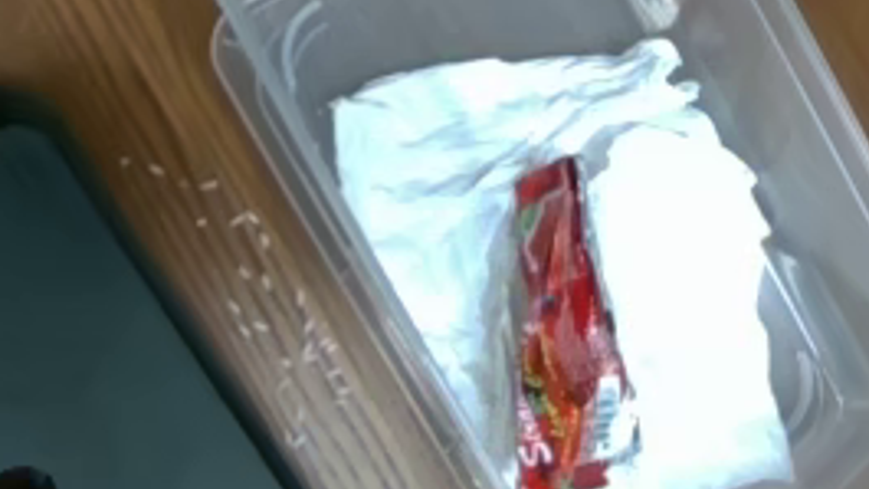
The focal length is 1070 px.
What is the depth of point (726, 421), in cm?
47.0
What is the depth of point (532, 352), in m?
0.410
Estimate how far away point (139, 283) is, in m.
0.414
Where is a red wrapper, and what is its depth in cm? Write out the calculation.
Position in the image: (575, 425)
Opposite edges: (520, 335), (611, 332)
Span in the image = √((611 − 520)² + (335 − 332)²) = 91 px
Actual span ≈ 3.7 cm
Distance from the camera = focal length × actual span / span in the image = 1070 × 3.7 / 91 = 43.5 cm
